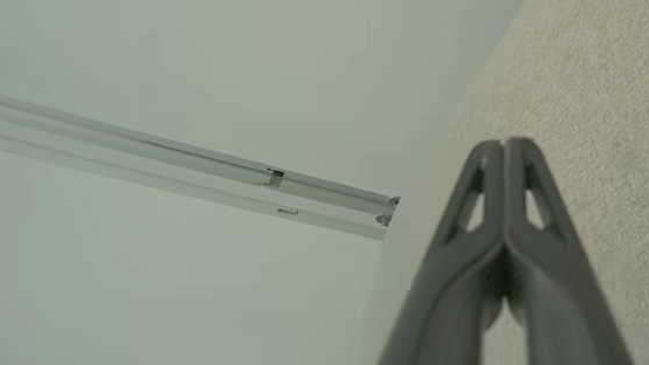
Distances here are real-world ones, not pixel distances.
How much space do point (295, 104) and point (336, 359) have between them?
470mm

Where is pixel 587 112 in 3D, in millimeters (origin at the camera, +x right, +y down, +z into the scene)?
(139, -36, 287)

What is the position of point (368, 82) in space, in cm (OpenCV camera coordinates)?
(7.7, -18.1, 105.5)

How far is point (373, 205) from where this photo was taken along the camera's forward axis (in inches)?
50.79

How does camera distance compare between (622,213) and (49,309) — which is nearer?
(622,213)

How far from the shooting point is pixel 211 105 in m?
1.188

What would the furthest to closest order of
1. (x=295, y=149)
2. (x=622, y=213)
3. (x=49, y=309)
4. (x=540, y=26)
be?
(x=295, y=149)
(x=49, y=309)
(x=540, y=26)
(x=622, y=213)

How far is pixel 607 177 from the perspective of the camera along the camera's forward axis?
10.08 inches

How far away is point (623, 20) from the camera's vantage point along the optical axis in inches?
10.76

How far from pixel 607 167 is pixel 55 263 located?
38.01 inches

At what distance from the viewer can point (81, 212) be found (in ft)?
3.543

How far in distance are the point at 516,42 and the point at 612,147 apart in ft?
0.646

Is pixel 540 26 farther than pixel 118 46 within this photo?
No

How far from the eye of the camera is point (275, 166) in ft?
4.266

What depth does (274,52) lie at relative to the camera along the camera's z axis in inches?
41.12

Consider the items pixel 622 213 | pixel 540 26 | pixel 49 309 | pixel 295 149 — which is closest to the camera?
pixel 622 213

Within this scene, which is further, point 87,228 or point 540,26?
point 87,228

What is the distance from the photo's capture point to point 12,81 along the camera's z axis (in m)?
1.225

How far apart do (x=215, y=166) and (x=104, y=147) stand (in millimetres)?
206

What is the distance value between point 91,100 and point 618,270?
1156 mm

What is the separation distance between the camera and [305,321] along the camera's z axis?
1.116 meters

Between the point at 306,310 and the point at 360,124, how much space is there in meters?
0.356

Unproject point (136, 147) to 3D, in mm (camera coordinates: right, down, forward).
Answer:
(-363, -75, 1279)
